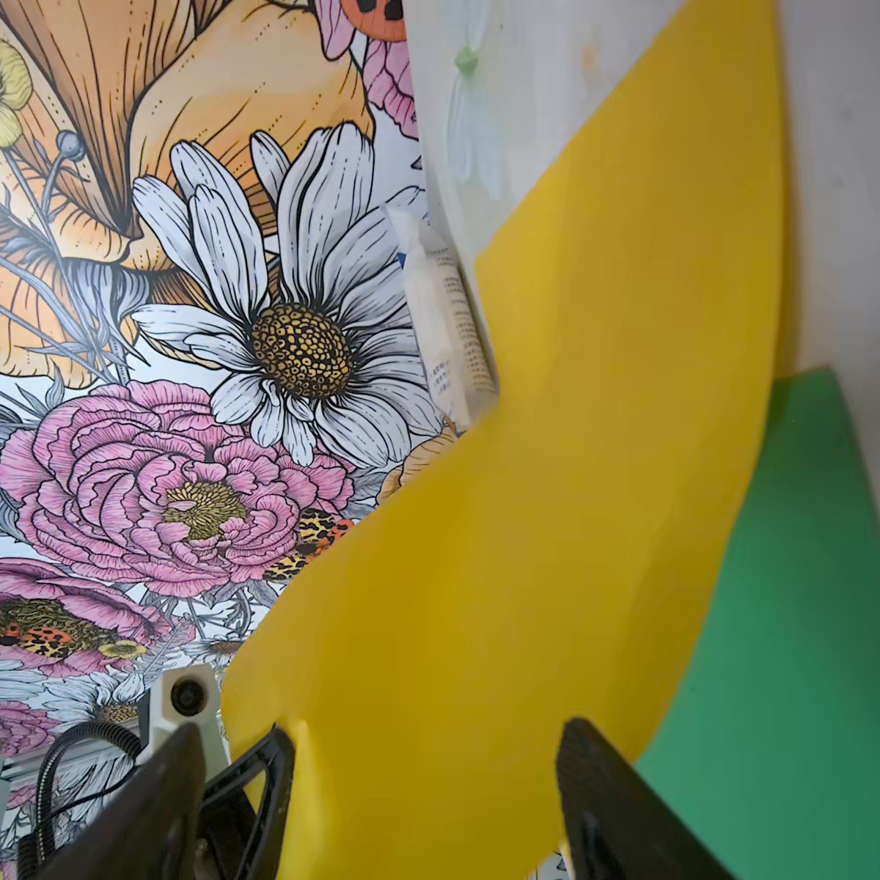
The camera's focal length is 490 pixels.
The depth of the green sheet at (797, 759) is 11.9 cm.
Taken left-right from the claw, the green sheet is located 10.0 cm right.
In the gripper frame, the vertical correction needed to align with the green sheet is 2.6 cm down.
